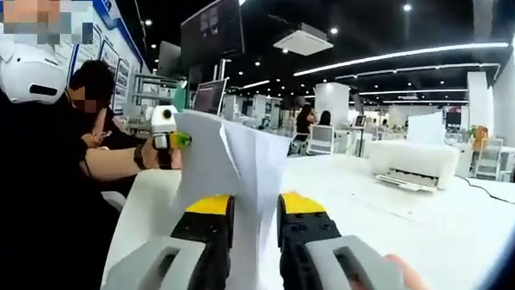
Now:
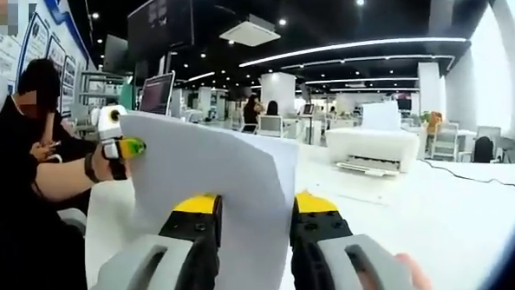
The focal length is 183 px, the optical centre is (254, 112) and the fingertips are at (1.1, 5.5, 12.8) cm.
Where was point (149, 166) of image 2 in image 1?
[193, 158]
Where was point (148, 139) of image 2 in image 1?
[193, 133]
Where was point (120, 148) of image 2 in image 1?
[169, 140]
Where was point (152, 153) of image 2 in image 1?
[194, 144]
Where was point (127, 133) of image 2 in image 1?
[177, 128]
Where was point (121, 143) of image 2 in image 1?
[171, 136]
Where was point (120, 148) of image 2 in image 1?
[170, 140]
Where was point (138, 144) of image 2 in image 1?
[185, 137]
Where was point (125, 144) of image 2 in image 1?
[174, 137]
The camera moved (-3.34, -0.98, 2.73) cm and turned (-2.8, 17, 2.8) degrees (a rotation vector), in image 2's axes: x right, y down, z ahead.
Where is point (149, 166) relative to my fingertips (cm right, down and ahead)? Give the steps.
In image 1: (193, 158)
Lens distortion: too large to triangulate
Depth by eye ≈ 21.4 cm
Right of the camera ≈ -14.5 cm
Down from the camera ≈ 7.4 cm
Offset = (right, down, depth) − fingertips = (-14.5, 7.4, 21.4) − (1.1, 5.5, 12.8) = (-15.6, 1.9, 8.6) cm
Between the fingers? no
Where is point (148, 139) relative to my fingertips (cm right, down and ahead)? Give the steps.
In image 1: (193, 133)
Lens distortion: too large to triangulate
Depth by eye ≈ 20.9 cm
Right of the camera ≈ -13.9 cm
Down from the camera ≈ 3.5 cm
Offset = (right, down, depth) − fingertips = (-13.9, 3.5, 20.9) − (1.1, 5.5, 12.8) = (-15.0, -2.0, 8.1) cm
Between the fingers? no
